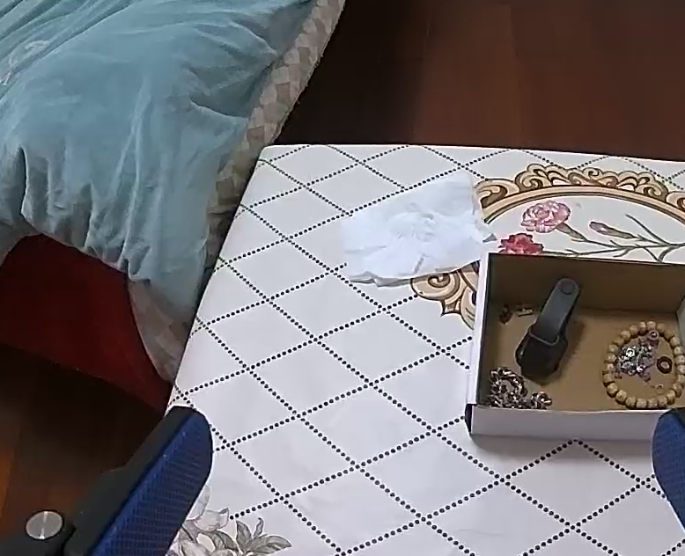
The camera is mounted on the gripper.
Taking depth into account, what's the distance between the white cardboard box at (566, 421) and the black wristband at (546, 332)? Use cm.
~6.8 cm.
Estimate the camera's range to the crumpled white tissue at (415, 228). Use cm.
~48.4 cm.
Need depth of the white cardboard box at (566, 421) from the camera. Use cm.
~32.2 cm.
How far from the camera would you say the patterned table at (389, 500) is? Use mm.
~365 mm.
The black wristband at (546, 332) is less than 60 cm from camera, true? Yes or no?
Yes.
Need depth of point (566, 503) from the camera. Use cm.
~33.5 cm.
